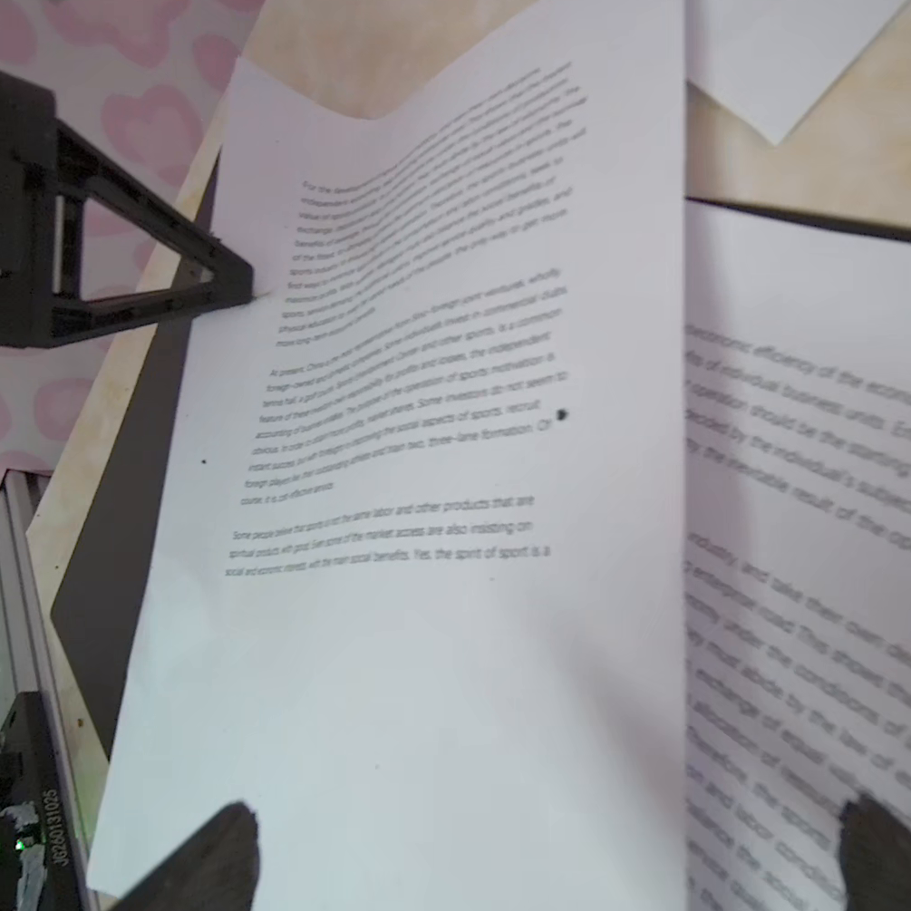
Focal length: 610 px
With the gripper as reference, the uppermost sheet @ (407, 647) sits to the left.
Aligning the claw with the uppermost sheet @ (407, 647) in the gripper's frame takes 1.5 in to the left and 1.4 in down.
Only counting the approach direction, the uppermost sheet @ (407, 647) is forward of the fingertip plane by 3.2 in.
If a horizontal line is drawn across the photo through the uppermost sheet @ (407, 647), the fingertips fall below it.
